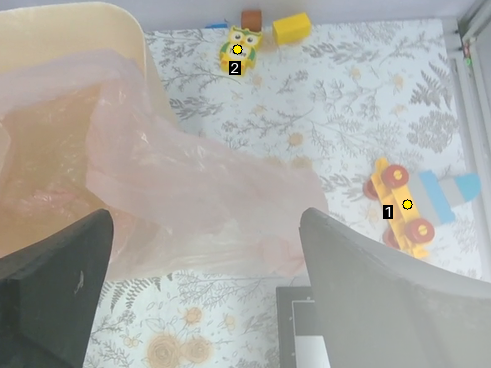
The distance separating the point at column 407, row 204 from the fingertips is thirty-four centimetres.
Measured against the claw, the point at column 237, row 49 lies right.
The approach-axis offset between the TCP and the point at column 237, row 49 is thirty-nine centimetres.
